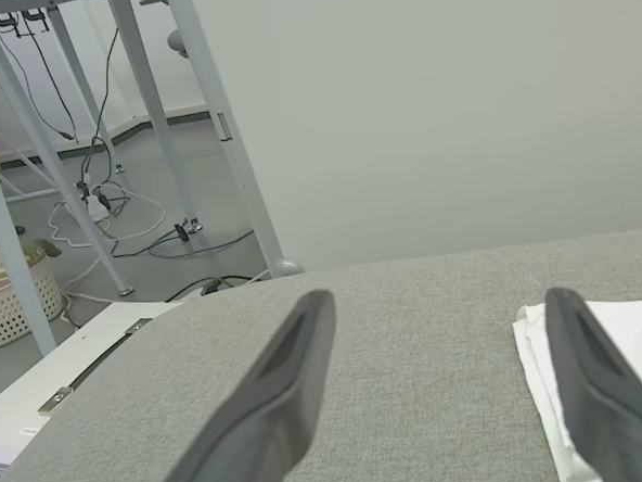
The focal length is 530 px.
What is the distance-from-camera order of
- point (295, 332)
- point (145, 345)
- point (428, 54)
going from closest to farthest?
point (295, 332) < point (145, 345) < point (428, 54)

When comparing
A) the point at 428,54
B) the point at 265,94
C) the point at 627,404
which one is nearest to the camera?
the point at 627,404

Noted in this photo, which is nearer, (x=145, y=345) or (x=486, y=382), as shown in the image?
(x=486, y=382)

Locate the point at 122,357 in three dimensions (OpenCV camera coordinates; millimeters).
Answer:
(-154, 92, 440)

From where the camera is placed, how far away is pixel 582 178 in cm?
56.5

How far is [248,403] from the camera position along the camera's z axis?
8.0cm

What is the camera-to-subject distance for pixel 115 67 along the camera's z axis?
2.878 m

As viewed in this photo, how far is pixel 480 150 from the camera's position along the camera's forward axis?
58.6 centimetres

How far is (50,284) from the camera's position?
1.318 meters

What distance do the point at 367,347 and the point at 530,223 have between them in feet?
1.194

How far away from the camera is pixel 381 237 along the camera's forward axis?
68.1 centimetres

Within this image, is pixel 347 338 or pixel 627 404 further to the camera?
pixel 347 338

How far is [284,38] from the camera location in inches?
23.40

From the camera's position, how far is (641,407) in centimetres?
6.5

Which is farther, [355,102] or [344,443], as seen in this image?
[355,102]

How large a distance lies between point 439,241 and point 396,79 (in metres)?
0.204

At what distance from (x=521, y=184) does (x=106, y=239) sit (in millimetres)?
1457

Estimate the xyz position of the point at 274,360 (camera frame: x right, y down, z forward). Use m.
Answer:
(-0.007, 0.020, 0.089)

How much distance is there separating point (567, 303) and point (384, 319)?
0.894 ft

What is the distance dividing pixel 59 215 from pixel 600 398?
7.127 ft

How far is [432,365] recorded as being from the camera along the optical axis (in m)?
0.299

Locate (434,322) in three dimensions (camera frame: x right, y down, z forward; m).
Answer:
(0.073, 0.053, 0.338)

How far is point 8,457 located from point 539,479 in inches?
25.78
